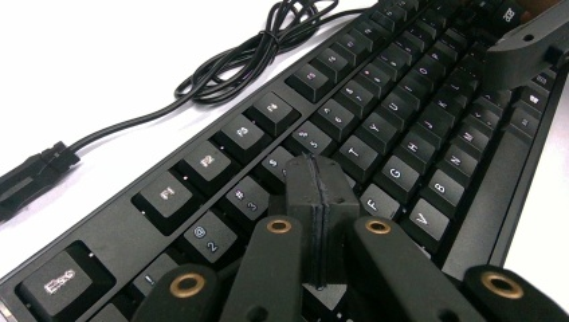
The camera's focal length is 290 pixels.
Seen from the camera, of the spot at <215, 40> and the spot at <526, 260> the further one is the spot at <215, 40>.
The straight-line distance between the spot at <53, 110> and the spot at <105, 263> is 9 centimeters.
The z-distance from the camera to the spot at <509, 46> is 10 centimeters.
